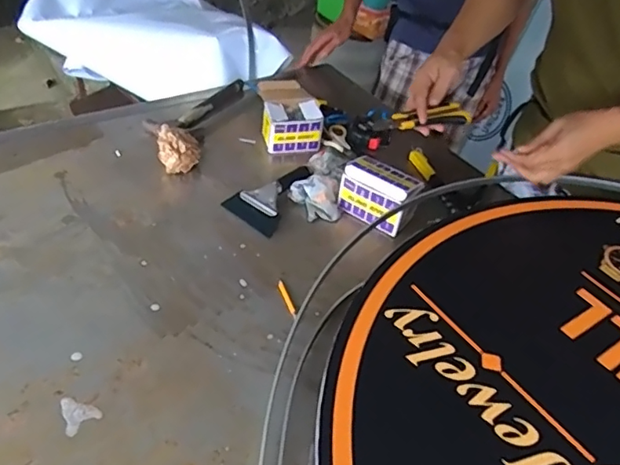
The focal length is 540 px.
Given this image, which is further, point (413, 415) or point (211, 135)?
point (211, 135)

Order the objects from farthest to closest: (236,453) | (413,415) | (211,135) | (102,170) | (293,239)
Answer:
(211,135) → (102,170) → (293,239) → (236,453) → (413,415)

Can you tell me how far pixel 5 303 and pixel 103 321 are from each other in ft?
0.53

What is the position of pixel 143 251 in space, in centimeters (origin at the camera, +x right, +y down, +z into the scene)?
(-28.1, 3.2, 90.9)

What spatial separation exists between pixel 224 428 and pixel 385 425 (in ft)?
0.78

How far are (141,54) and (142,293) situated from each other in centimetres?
112.1

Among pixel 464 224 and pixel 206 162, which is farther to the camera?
pixel 206 162

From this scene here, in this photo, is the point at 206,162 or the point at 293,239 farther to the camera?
the point at 206,162

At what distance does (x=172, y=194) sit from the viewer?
3.390 feet

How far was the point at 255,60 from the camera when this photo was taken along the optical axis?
145.3 centimetres

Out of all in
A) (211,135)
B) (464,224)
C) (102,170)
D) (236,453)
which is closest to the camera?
(236,453)

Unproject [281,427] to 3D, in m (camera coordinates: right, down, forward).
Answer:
(-0.036, 0.244, 0.676)

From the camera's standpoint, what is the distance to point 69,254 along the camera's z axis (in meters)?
0.90

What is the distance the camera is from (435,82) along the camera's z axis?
90.0cm

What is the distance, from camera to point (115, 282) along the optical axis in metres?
0.85

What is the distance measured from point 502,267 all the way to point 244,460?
41.7 cm

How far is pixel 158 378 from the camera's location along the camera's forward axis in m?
0.73

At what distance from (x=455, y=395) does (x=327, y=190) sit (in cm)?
51.5

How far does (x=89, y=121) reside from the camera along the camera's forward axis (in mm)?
1190

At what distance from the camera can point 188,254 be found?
906mm

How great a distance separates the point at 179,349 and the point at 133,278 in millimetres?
162

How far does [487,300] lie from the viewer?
68.1 cm

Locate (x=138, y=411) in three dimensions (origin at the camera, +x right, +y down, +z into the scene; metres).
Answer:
(-0.220, 0.229, 0.693)
